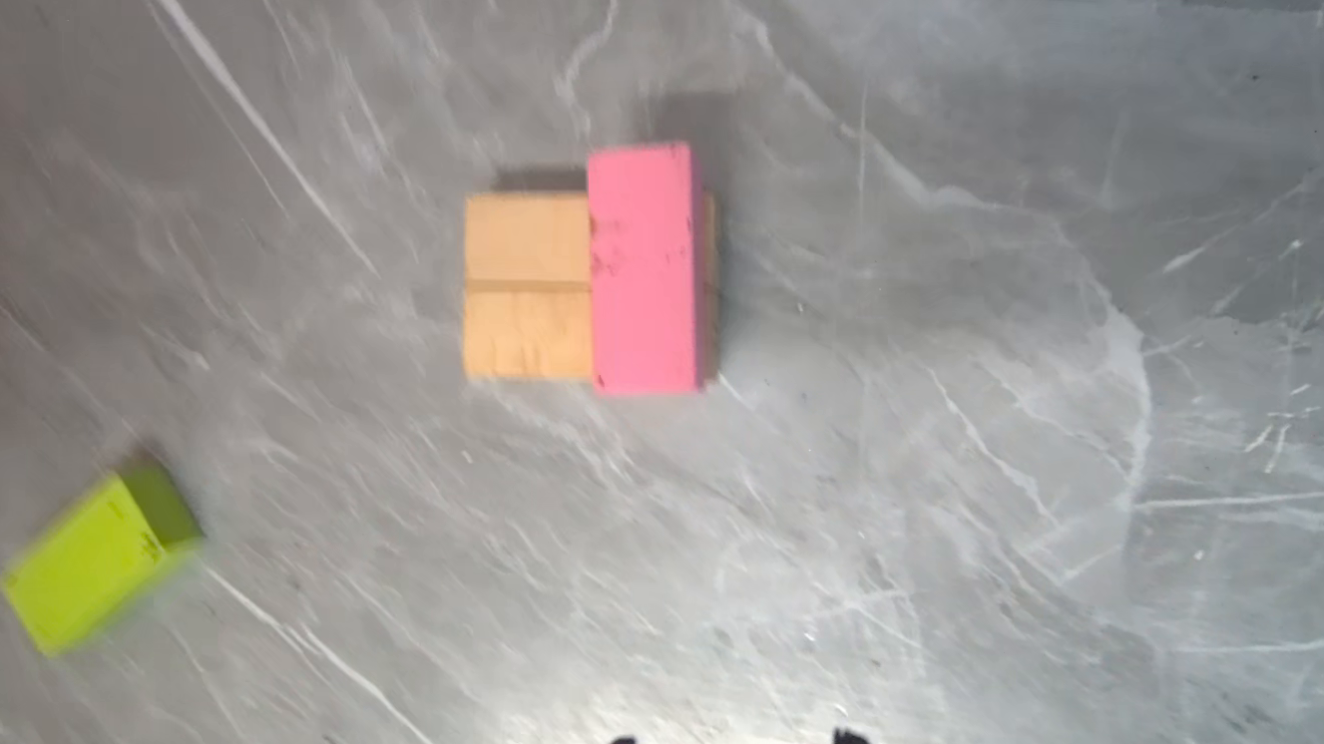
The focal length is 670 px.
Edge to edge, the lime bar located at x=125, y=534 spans 3.4 centimetres.
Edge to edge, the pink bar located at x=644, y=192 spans 2.8 centimetres.
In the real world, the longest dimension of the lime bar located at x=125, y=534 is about 6.4 centimetres.
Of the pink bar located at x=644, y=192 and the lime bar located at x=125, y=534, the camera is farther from the lime bar.
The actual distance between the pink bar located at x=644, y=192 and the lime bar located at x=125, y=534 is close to 20.2 centimetres.
